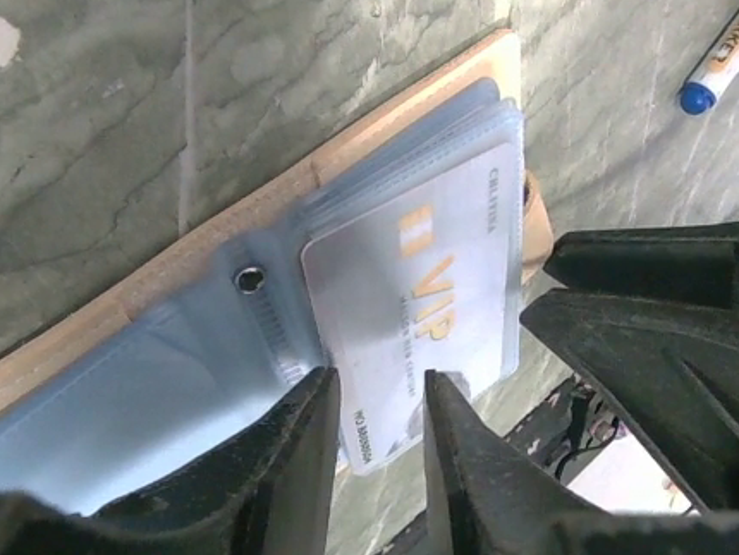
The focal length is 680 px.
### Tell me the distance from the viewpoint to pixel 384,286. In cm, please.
~14.7 centimetres

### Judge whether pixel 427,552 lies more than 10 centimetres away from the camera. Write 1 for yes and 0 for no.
1

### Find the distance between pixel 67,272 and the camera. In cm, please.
~11.0 centimetres

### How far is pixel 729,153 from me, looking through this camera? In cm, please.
~29.1 centimetres

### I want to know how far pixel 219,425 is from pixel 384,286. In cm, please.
~4.5 centimetres

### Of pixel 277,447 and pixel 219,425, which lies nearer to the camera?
pixel 277,447

